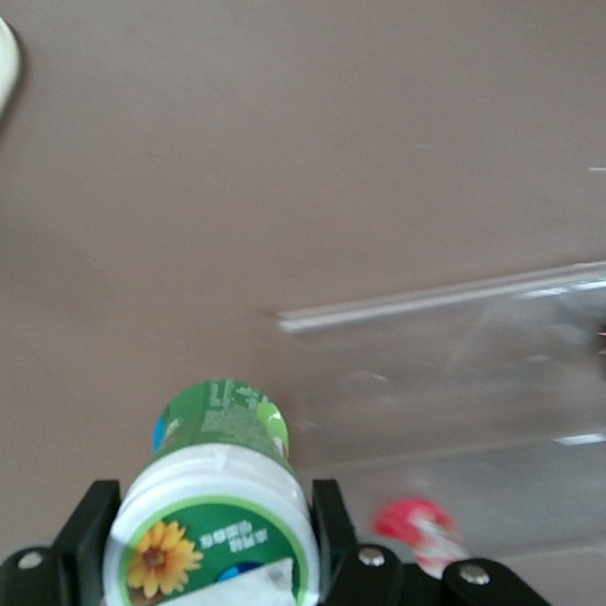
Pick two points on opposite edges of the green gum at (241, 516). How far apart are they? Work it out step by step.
Actual size ≈ 4.6 cm
Opposite edges: (117, 516), (309, 516)
Size in the image = 309 − 117 = 192 px
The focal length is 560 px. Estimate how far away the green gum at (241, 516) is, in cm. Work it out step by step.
Depth = focal length × actual size ÷ size in the image = 560 × 4.6 ÷ 192 = 13.4 cm
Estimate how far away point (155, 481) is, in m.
0.134
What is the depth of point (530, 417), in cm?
42.4
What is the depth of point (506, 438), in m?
0.428
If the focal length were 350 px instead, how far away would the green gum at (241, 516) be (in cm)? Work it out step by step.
Depth = focal length × actual size ÷ size in the image = 350 × 4.6 ÷ 192 = 8.4 cm
